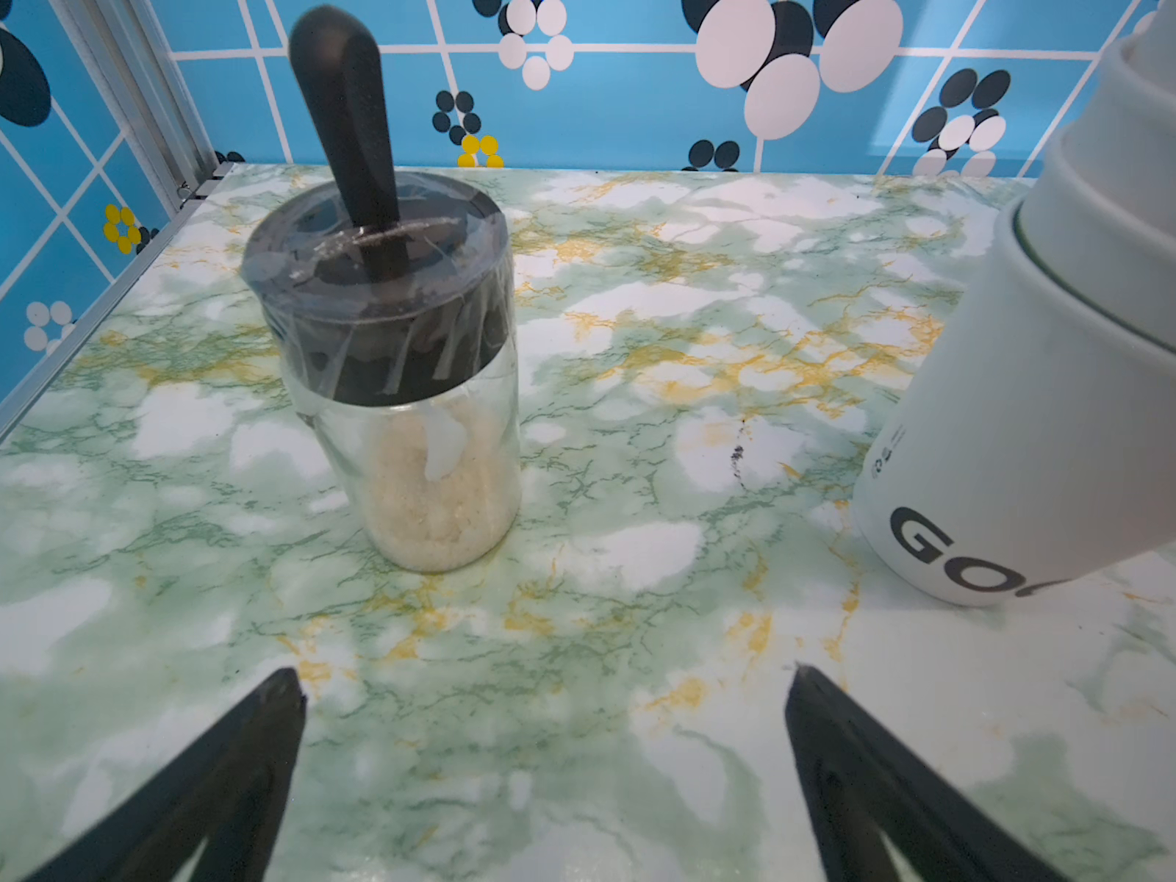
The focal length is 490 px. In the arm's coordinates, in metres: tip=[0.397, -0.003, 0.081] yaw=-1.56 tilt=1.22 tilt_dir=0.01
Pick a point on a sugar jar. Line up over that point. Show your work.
Sugar jar: pixel (408, 368)
Spot straight below the gripper: (534, 766)
Offset right in the picture: about -0.029 m
Offset up in the picture: about 0.055 m
Picture right, in the arm's axes = (cos(yaw), sin(yaw)) = (cos(-1.56), sin(-1.56)) = (0.011, -1.000)
Picture up, in the arm's axes = (-sin(yaw), cos(yaw)) = (1.000, 0.011)
Move = offset right * picture right + offset up * picture up = -0.029 * (0.011, -1.000) + 0.055 * (1.000, 0.011) = (0.055, 0.030) m
Target = tip + move = (0.397, -0.003) + (0.055, 0.030) = (0.452, 0.027) m
Length of the move = sqrt(0.055^2 + 0.030^2) = 0.063 m
Already lined up (within 0.02 m)? 0.063 >= 0.02, so no
